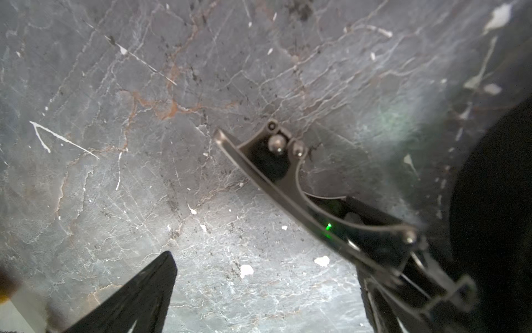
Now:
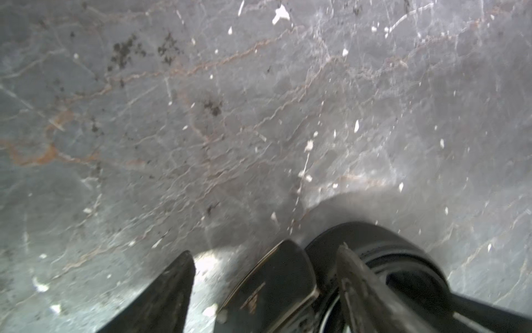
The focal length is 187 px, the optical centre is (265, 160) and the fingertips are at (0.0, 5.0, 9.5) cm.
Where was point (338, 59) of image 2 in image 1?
out of view
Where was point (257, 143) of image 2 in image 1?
[374, 46]
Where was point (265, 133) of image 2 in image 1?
[388, 23]
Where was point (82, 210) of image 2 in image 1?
[202, 154]
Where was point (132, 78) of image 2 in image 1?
[211, 8]
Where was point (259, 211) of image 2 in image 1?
[382, 152]
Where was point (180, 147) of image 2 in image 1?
[268, 78]
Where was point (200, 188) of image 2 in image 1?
[296, 125]
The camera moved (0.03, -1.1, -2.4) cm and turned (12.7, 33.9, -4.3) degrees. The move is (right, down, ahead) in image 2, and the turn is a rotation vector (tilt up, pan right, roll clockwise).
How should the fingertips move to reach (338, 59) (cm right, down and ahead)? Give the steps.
In image 1: out of view, so can't triangulate
Depth: about 12.0 cm
Right of the camera: about 4.7 cm
Down from the camera: about -6.1 cm
Offset = (right, down, depth) - fingertips = (4.7, -6.1, 12.0) - (0.0, 5.0, 9.5) = (4.7, -11.1, 2.5) cm
If I closed now, would that point be between the fingertips? no
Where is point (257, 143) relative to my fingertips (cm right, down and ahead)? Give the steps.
In image 1: (374, 46)
Lens distortion: small, but non-square pixels can throw off triangulation
Depth: about 11.1 cm
Right of the camera = (x - centre x) * depth / focal length = (257 - 265) * 11.1 / 187 = -0.5 cm
Down from the camera = (y - centre y) * depth / focal length = (143 - 160) * 11.1 / 187 = -1.0 cm
Offset = (right, down, depth) - fingertips = (-0.5, -1.0, 11.1) - (0.0, 5.0, 9.5) = (-0.5, -6.0, 1.6) cm
If I closed now, would that point be between the fingertips? no
